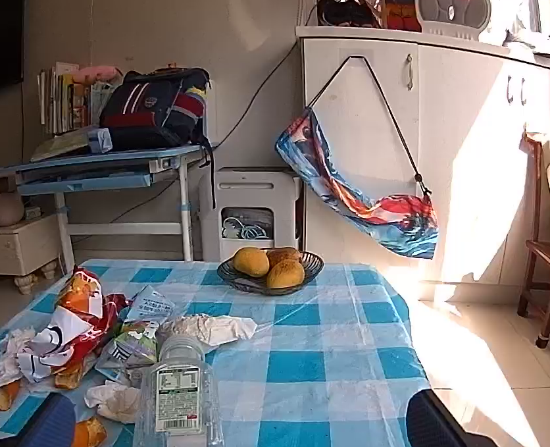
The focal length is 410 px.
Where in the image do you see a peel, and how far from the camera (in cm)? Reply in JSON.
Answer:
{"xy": [85, 438], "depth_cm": 24.3}

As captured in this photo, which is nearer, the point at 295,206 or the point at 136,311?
the point at 136,311

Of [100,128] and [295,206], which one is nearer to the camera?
[100,128]

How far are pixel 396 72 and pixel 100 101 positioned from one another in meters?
1.19

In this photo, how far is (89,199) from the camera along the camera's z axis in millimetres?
1781

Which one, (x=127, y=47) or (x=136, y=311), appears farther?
(x=127, y=47)

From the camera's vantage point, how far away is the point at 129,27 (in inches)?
62.46

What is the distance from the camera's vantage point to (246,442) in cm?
26.9

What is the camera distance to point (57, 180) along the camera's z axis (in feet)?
4.37

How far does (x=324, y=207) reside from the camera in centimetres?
144.3

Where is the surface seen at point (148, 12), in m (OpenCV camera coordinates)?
(-0.528, -0.957, 1.563)

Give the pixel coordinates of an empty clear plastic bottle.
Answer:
(177,421)

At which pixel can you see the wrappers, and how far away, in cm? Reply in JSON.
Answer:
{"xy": [72, 329], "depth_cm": 31.5}

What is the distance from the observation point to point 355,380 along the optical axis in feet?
1.14

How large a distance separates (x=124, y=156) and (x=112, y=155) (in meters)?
0.04

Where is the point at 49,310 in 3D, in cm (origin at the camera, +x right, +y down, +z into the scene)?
(-30.5, 11.1, 48.0)

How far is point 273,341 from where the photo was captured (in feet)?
1.39

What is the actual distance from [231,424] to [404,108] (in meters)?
1.27

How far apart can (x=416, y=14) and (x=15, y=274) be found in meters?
2.08

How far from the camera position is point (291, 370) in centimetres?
36.7
